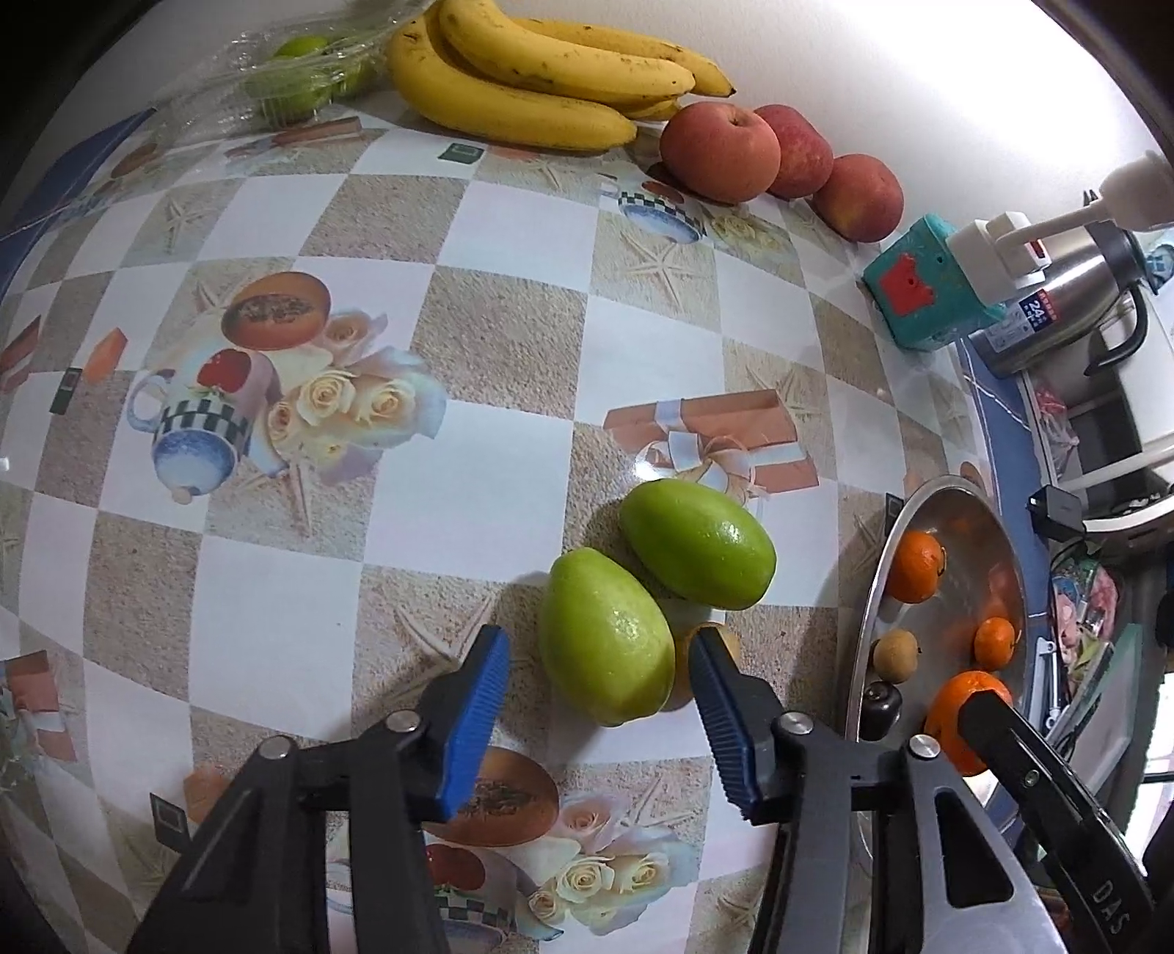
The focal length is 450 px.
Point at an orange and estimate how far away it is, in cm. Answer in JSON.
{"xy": [919, 561], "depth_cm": 17.5}
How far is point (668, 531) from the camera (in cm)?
13.9
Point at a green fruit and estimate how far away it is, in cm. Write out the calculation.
Position in the image: (690, 534)
Edge pixels: (631, 491), (764, 593)
Span in the image = √((764 - 631)² + (593 - 491)²) = 168 px
Physical span ≈ 5.6 cm
Distance = focal length × physical span / span in the image = 450 × 5.6 / 168 = 15.0 cm
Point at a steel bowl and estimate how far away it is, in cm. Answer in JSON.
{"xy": [972, 558], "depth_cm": 22.5}
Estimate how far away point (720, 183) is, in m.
0.20
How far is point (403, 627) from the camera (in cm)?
13.3
